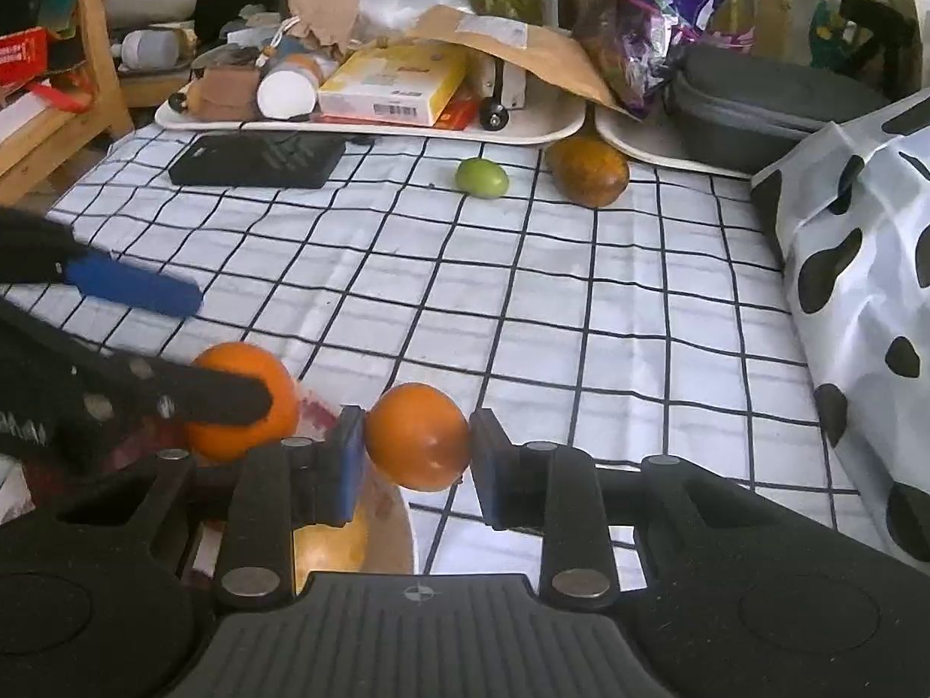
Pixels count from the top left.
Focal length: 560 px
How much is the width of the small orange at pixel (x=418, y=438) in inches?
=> 1.1
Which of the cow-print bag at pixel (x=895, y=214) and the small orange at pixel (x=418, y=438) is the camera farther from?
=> cow-print bag
